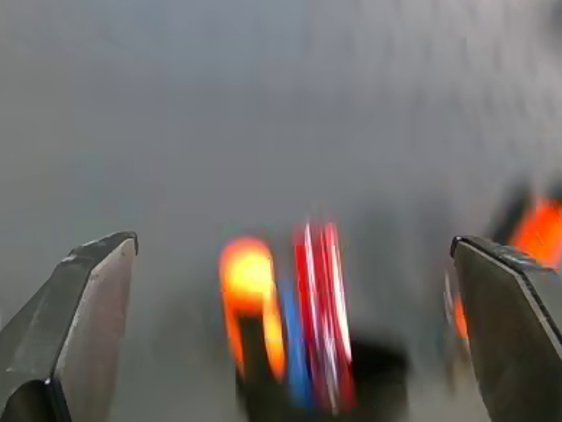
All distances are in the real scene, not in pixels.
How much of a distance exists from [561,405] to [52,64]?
235mm

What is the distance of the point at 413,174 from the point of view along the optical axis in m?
0.339

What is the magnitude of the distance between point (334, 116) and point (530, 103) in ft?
0.446

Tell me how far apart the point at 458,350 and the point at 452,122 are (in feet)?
0.535

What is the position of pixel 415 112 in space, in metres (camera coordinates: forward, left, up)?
(0.326, -0.075, 0.056)

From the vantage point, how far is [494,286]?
0.105 m

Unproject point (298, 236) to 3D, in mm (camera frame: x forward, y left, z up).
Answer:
(307, -8, -13)

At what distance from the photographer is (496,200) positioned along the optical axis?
37.0cm

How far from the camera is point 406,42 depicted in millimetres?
310

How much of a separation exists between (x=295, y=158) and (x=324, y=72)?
0.152 ft

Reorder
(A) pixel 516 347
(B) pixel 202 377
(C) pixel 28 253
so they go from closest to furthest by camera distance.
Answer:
(A) pixel 516 347 → (C) pixel 28 253 → (B) pixel 202 377

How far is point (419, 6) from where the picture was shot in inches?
12.06

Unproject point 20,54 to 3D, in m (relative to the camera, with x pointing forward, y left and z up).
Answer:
(0.240, 0.112, 0.067)

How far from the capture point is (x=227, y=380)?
0.334 meters

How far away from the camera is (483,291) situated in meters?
0.110

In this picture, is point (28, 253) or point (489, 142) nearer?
point (28, 253)

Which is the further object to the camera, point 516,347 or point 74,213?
point 74,213

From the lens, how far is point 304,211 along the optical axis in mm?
317

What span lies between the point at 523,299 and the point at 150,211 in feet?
0.713

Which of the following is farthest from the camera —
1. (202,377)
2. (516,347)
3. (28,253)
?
(202,377)

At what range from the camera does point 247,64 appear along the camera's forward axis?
27.9 cm

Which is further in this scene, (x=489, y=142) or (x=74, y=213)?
(x=489, y=142)

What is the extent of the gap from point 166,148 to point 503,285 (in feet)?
0.669
